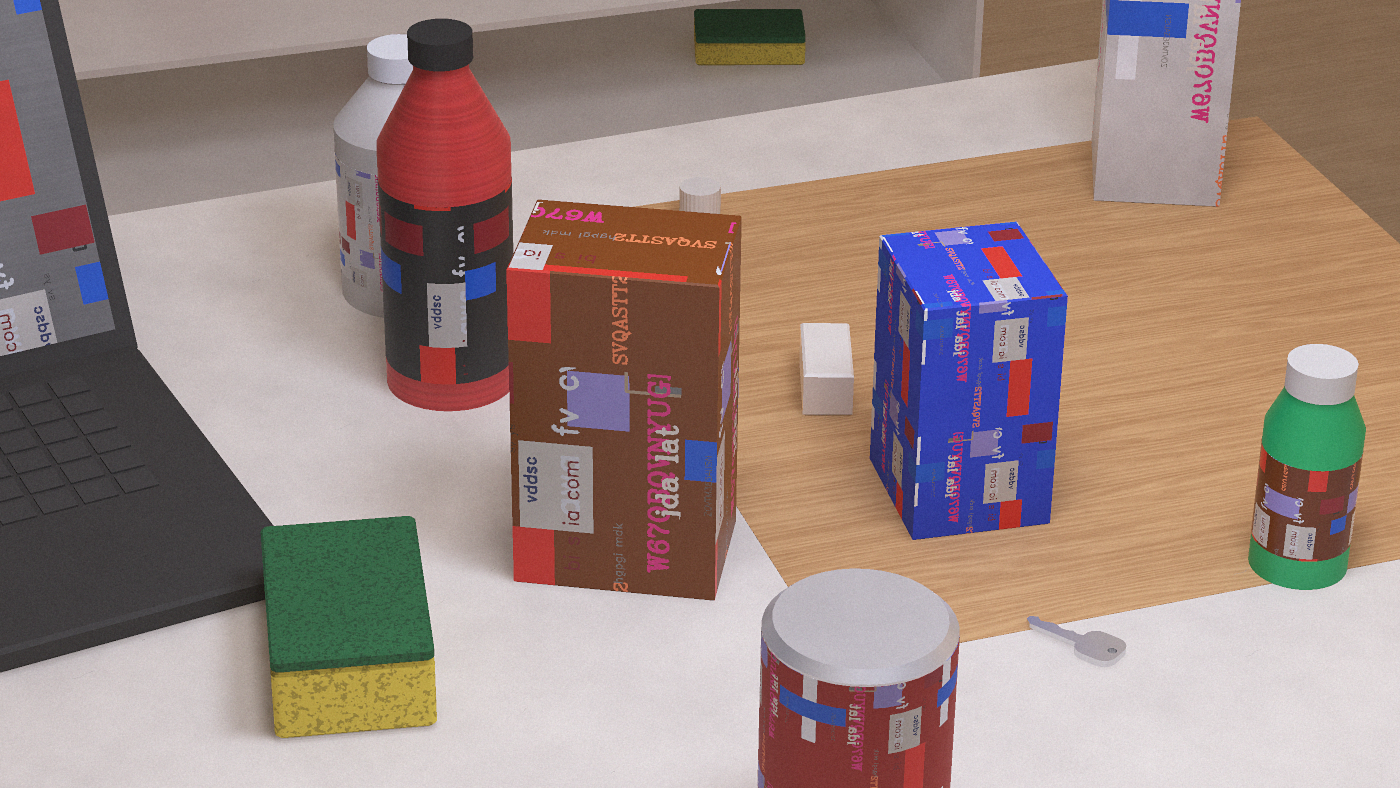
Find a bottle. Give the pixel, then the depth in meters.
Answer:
(445, 229), 1.477 meters

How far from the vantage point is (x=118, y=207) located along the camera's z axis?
8.152 feet

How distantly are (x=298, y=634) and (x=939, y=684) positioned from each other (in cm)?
28.0

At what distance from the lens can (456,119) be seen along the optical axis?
4.796 ft

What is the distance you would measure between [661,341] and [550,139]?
1.285 metres

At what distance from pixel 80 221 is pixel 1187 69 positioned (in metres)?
0.579

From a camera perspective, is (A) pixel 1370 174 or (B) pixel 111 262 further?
(A) pixel 1370 174

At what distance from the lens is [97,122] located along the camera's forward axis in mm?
2615

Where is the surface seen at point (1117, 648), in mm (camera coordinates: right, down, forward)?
(178, 108, 1357)

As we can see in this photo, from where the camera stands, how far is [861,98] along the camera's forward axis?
183.3cm

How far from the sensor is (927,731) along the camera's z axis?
1.180m

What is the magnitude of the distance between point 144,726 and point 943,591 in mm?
350

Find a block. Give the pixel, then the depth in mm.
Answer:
[826,369], 1518 mm

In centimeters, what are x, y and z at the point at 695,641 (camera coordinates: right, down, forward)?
(-0.2, 10.6, 136.5)

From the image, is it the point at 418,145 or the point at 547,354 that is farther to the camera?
the point at 418,145

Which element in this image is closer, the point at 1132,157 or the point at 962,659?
the point at 962,659

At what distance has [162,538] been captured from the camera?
1408 millimetres

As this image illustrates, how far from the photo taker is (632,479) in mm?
1365

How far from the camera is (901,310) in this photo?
140.9cm
